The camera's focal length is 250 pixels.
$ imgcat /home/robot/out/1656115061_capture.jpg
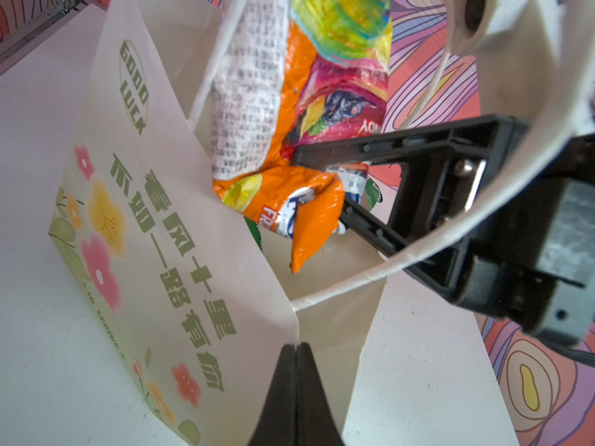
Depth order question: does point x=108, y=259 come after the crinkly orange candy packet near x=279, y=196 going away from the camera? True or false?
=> True
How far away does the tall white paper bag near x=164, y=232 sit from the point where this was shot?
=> About 0.120m.
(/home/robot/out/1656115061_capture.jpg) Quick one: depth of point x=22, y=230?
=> I'd estimate 0.252m.
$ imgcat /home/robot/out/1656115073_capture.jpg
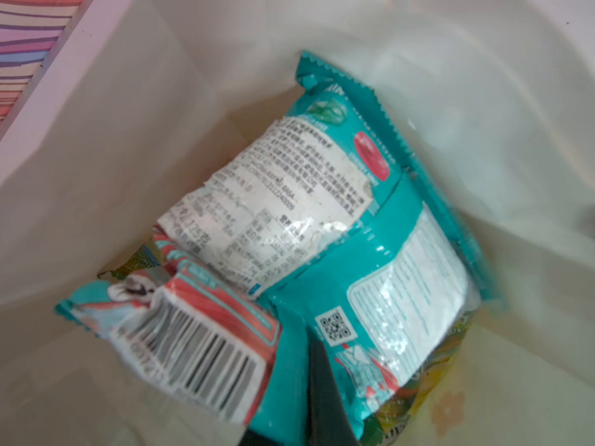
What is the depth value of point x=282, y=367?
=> I'd say 0.073m.
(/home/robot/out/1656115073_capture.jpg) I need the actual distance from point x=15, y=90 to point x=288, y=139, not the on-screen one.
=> Best guess: 0.512m.
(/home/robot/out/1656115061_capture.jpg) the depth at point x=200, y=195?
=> It's 0.100m away.
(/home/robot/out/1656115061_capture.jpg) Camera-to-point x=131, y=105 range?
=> The camera is 0.111m from point x=131, y=105.
